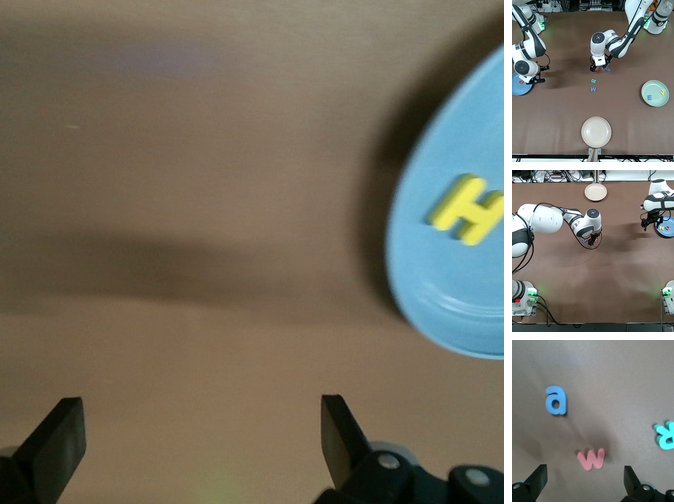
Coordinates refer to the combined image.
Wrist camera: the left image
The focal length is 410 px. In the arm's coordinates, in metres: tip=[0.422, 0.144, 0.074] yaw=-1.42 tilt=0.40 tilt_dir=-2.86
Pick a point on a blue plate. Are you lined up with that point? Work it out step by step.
Blue plate: pixel (481, 305)
Spot straight below the gripper: (202, 292)
Offset right in the image ≈ 0.167 m
Offset up in the image ≈ -0.014 m
Image right, in the arm's axes = (cos(yaw), sin(yaw)) = (cos(-1.42), sin(-1.42)) = (0.150, -0.989)
Image up, in the arm's axes = (-sin(yaw), cos(yaw)) = (0.989, 0.150)
Move = offset right * image right + offset up * image up = 0.167 * (0.150, -0.989) + (-0.014) * (0.989, 0.150) = (0.011, -0.167) m
Goal = tip + move = (0.422, 0.144) + (0.011, -0.167) = (0.433, -0.023) m
Length of the move = sqrt(0.011^2 + (-0.167)^2) = 0.167 m
Lined up (within 0.02 m)? 0.167 >= 0.02, so no
